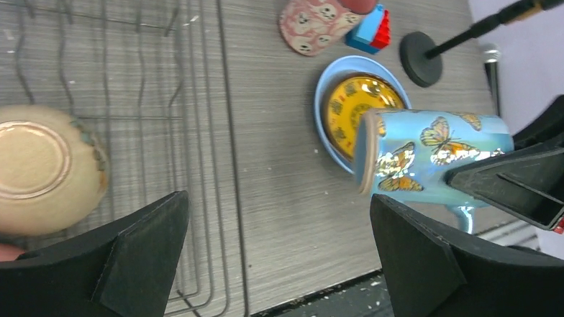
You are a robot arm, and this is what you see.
**how much further forward from fingertips to the yellow patterned plate at <353, 105>
Measure in mm. A rough figure will do. Return JSON.**
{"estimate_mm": 297}

**How far forward is the upturned white bowl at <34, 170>, measured from the fingertips along where the gripper points, in mm? A rough figure will do. Return JSON.**
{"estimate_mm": 61}

**Along the approach direction, how far is the light blue plate at <331, 75> past the fingertips, in mm? A rough figure will do. Return JSON.**
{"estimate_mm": 314}

